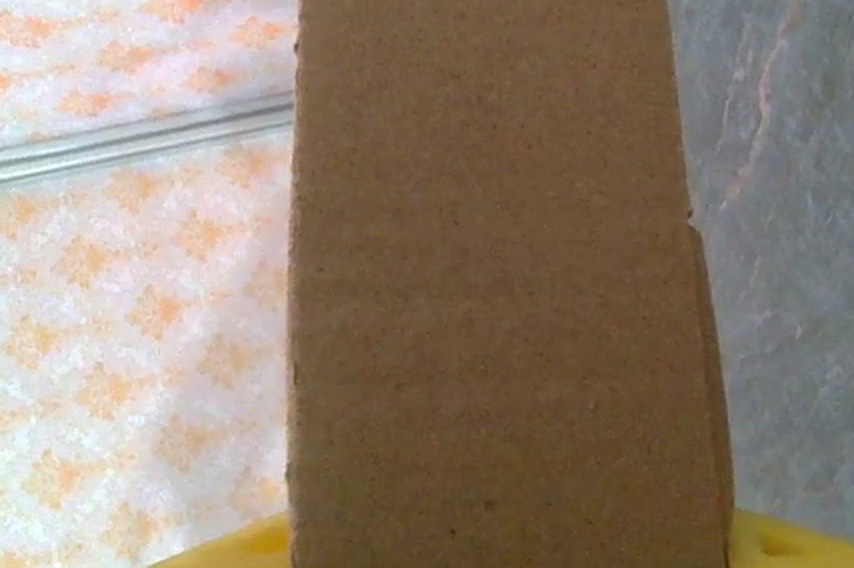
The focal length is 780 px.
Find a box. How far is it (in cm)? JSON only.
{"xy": [513, 483], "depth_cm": 7.3}
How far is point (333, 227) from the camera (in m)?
0.076
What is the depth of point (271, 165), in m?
0.889
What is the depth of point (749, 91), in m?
0.471
